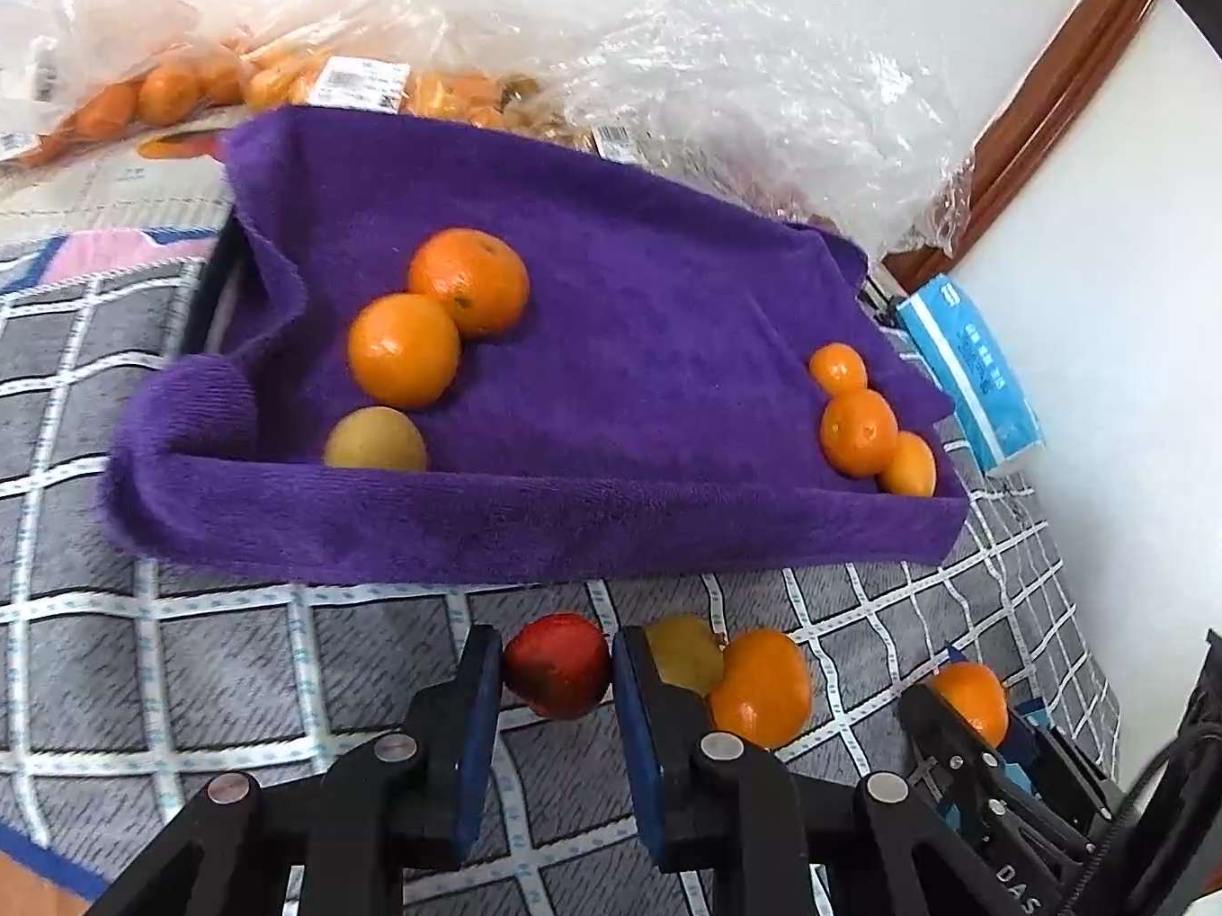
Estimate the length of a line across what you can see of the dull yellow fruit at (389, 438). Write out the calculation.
Actual size ~ 2.4 cm
Edges: (329, 435), (424, 441)
Size in the image = sqrt((424 - 329)**2 + (441 - 435)**2) = 95 px
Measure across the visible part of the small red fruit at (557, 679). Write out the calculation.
Actual size ~ 2.4 cm
Edges: (557, 613), (557, 719)
Size in the image = 719 - 613 = 106 px
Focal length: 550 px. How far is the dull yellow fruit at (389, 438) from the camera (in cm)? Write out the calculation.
Depth = focal length * actual size / size in the image = 550 * 2.4 / 95 = 13.9 cm
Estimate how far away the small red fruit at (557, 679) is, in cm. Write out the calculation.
Depth = focal length * actual size / size in the image = 550 * 2.4 / 106 = 12.5 cm
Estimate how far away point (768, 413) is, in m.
0.234
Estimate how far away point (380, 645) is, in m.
0.129
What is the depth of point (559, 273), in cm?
23.0
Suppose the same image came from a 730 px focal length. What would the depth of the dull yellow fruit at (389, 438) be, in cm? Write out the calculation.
Depth = focal length * actual size / size in the image = 730 * 2.4 / 95 = 18.4 cm
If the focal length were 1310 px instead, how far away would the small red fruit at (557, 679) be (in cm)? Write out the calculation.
Depth = focal length * actual size / size in the image = 1310 * 2.4 / 106 = 29.7 cm
